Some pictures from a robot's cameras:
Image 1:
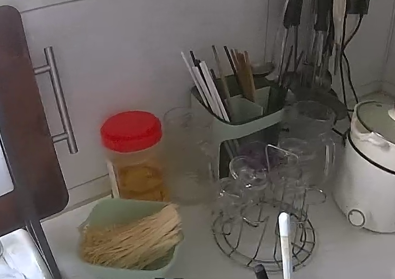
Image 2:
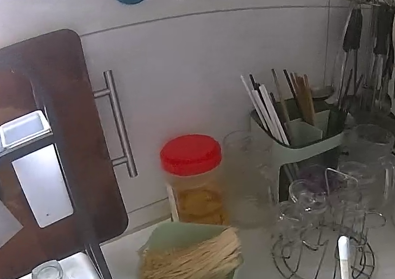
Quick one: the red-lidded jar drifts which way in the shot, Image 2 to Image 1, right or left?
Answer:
Left.
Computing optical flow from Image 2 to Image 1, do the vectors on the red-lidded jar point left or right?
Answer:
Left.
